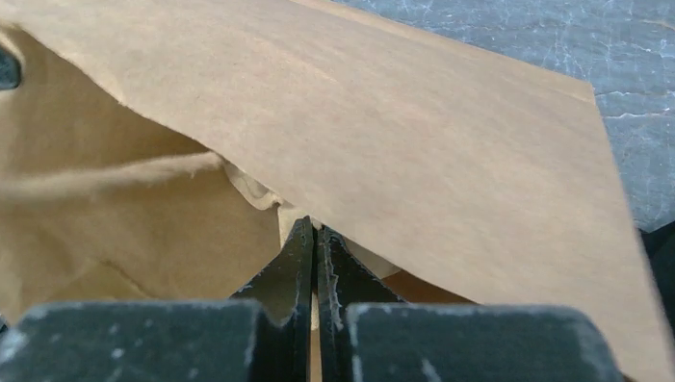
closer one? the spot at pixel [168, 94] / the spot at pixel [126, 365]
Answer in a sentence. That's the spot at pixel [126, 365].
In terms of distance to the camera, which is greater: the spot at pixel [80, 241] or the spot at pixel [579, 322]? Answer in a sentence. The spot at pixel [80, 241] is the farther one.
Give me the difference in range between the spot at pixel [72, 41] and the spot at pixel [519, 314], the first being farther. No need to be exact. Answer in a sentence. My estimate is 100 millimeters.
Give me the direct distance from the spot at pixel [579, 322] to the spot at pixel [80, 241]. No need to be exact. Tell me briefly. Straight line: 233 millimeters.
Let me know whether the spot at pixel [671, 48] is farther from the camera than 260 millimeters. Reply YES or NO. YES
